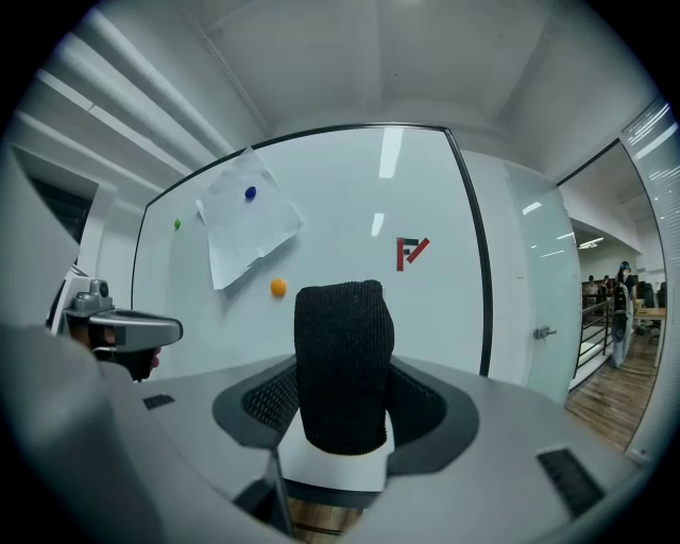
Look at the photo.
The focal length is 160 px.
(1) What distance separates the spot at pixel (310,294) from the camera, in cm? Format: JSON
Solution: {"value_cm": 9.9}
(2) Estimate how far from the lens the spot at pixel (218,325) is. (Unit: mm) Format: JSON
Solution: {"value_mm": 289}
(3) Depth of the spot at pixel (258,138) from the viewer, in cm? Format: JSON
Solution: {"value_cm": 135.7}
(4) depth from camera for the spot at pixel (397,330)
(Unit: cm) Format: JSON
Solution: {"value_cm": 24.2}
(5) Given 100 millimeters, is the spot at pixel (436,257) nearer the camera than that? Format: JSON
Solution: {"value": false}
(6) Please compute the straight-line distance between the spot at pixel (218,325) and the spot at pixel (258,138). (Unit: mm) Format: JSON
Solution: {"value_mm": 2056}
